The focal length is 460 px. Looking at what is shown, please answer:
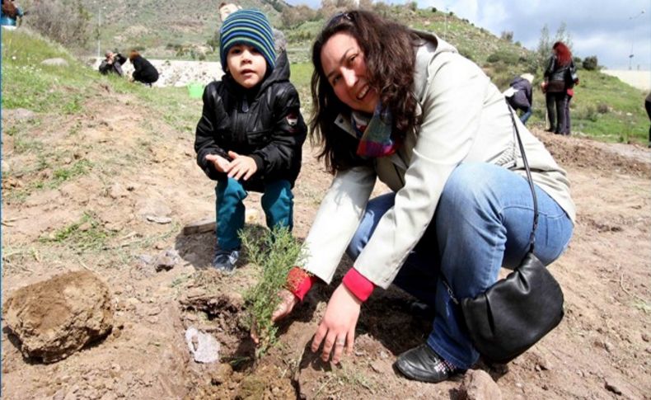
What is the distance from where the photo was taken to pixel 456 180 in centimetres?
164

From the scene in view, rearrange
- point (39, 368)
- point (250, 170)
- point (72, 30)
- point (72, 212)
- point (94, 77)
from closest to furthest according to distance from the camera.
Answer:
point (39, 368) → point (250, 170) → point (72, 212) → point (94, 77) → point (72, 30)

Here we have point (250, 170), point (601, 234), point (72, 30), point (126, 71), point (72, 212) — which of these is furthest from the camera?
point (72, 30)

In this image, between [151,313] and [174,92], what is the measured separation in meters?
9.22

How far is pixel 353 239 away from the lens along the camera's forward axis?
2031 mm

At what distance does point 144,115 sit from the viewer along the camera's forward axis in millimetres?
5270

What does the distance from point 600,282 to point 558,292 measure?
64.0 inches

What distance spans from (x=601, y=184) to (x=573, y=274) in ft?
11.3

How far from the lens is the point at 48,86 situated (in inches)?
224

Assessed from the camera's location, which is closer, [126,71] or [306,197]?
[306,197]

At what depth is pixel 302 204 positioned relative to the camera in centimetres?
375

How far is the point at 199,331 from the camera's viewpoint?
202cm

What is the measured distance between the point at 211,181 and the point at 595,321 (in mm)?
3064

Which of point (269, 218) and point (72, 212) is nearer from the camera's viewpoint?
point (269, 218)

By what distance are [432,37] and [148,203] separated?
222 centimetres

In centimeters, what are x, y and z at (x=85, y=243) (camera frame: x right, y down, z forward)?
(-137, 25, 263)

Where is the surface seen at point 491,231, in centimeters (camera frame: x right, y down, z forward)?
(59, 11, 163)

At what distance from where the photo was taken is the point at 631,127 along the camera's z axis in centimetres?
1469

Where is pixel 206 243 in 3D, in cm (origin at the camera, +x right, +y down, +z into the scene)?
(-69, 25, 266)

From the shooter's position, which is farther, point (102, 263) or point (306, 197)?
point (306, 197)

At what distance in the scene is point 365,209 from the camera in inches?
81.1

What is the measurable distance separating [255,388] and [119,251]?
1.29 metres

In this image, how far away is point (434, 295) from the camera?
2188 mm
